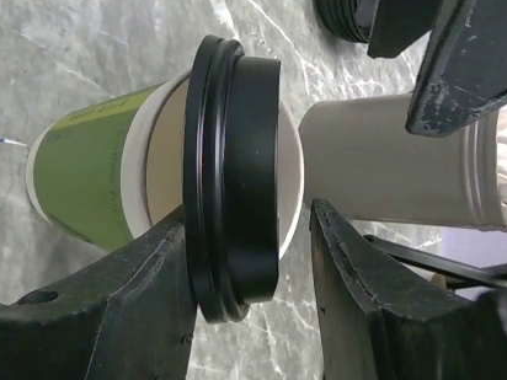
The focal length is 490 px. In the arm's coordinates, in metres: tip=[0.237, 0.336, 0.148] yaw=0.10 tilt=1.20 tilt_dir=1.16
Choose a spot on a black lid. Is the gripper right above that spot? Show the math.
Black lid: at (234, 166)
Going straight down, the gripper lands at: (43, 202)
Gap right in the picture ≈ -0.022 m, after correcting for the viewing angle (in raw pixels, the point is right of the landing spot)
Gap up in the picture ≈ 0.012 m
Picture right, in the arm's axes = (cos(yaw), sin(yaw)) = (cos(0.10), sin(0.10)) = (0.995, 0.100)
Picture up, in the arm's axes = (-sin(yaw), cos(yaw)) = (-0.100, 0.995)
Move = gap right × picture right + gap up × picture up = -0.022 × (0.995, 0.100) + 0.012 × (-0.100, 0.995) = (-0.023, 0.010) m
Goal = tip + move = (0.237, 0.336) + (-0.023, 0.010) = (0.214, 0.346) m
Length of the move = √((-0.023)² + 0.010²) = 0.025 m
Lined up (within 0.02 m)? 0.025 ≥ 0.02, so no
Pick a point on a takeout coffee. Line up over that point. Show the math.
Takeout coffee: at (87, 172)
Going straight down, the gripper lands at: (43, 202)
Gap right in the picture ≈ -0.016 m, after correcting for the viewing angle (in raw pixels, the point is right of the landing spot)
Gap up in the picture ≈ 0.013 m
Picture right, in the arm's axes = (cos(yaw), sin(yaw)) = (cos(0.10), sin(0.10)) = (0.995, 0.100)
Picture up, in the arm's axes = (-sin(yaw), cos(yaw)) = (-0.100, 0.995)
Move = gap right × picture right + gap up × picture up = -0.016 × (0.995, 0.100) + 0.013 × (-0.100, 0.995) = (-0.017, 0.011) m
Goal = tip + move = (0.237, 0.336) + (-0.017, 0.011) = (0.220, 0.347) m
Length of the move = √((-0.017)² + 0.011²) = 0.02025 m
Lined up already (within 0.02 m)? 0.02025 ≥ 0.02, so no
